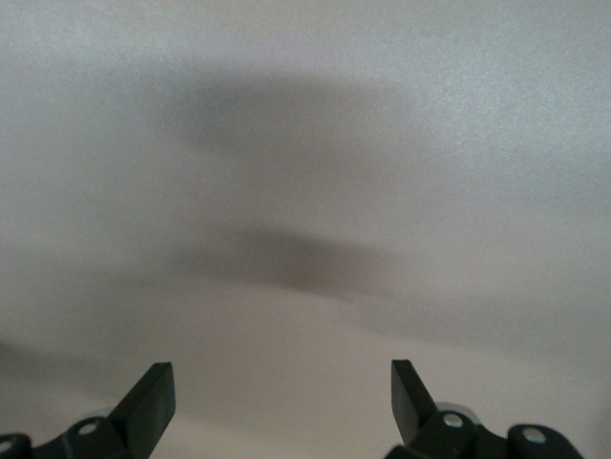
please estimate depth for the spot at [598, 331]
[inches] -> Roughly 8.7 inches
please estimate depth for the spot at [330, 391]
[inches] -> Roughly 10.4 inches
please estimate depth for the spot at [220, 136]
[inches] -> Roughly 8.5 inches
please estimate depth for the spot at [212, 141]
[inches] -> Roughly 8.5 inches
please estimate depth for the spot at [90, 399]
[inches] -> Roughly 11.8 inches
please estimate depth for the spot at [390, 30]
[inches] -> Roughly 7.3 inches
